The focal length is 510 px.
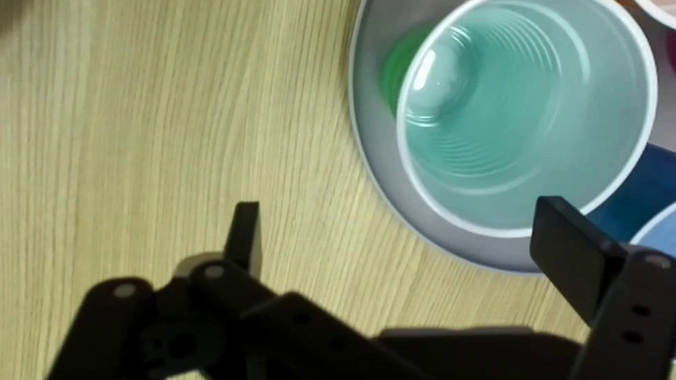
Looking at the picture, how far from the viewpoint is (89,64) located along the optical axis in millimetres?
275

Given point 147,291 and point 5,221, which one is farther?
point 5,221

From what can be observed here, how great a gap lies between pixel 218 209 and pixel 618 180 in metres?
0.22

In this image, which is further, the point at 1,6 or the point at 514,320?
the point at 514,320

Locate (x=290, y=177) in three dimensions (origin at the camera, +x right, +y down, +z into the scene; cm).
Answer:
(-3.0, -0.8, 31.5)

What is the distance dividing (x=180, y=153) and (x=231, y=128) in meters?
0.04

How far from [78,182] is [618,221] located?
28.9cm

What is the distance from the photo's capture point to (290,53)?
286 millimetres

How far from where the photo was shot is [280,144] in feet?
1.00

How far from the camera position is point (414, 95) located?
302 mm

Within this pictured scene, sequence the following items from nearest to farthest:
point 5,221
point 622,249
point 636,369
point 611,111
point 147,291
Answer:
point 636,369
point 147,291
point 622,249
point 611,111
point 5,221

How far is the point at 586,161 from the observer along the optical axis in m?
0.24

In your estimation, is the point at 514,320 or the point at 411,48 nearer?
the point at 411,48

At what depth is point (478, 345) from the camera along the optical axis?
96 millimetres

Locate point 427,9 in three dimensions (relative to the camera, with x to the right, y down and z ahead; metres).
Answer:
(0.049, -0.100, 0.282)

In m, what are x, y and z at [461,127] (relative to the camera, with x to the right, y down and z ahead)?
(0.073, -0.037, 0.309)

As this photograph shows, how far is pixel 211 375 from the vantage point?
115mm

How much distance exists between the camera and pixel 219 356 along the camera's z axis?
117mm

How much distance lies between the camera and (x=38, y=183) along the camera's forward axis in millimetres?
298

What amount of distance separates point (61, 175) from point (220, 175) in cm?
9.6

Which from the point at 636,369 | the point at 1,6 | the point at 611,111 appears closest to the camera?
the point at 636,369

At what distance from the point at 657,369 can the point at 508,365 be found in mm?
21

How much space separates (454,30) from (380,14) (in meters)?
0.04
